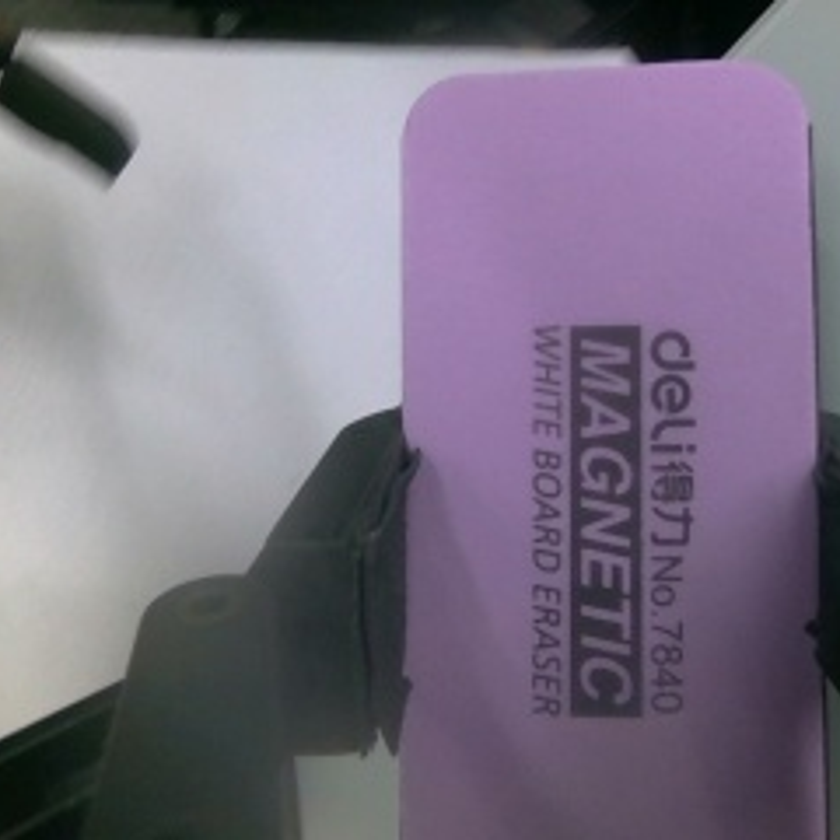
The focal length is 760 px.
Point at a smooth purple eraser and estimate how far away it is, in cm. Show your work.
Pixel: (614, 708)
Edges: (421, 451), (813, 451)
Apparent size = 813 - 421 = 392 px
Physical size ≈ 4.4 cm
Depth = focal length × physical size / apparent size = 760 × 4.4 / 392 = 8.5 cm
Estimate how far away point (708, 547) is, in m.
0.09
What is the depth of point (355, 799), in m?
0.18
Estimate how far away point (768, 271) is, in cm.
8.4
